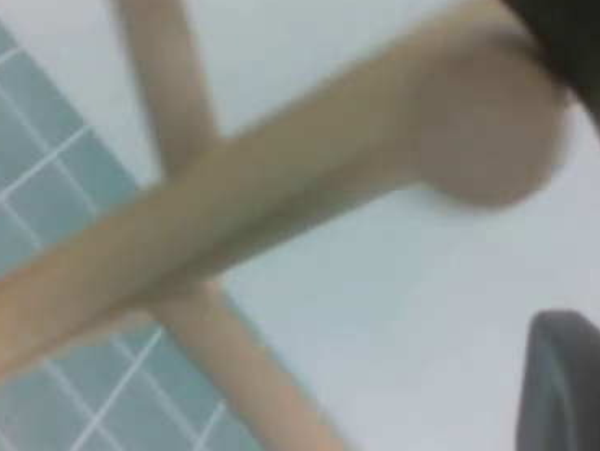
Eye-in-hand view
From the viewpoint of this photo, point <26, 54> is 533 mm away.
Between point <436, 269> and point <524, 235>, the distance is 46 mm.
Comparing point <556, 373> with point <241, 297>, the object at greater depth is point <241, 297>.
The camera depth at point <436, 269> is 475 mm.
Measured from the camera, point <524, 235> is 451 mm away.
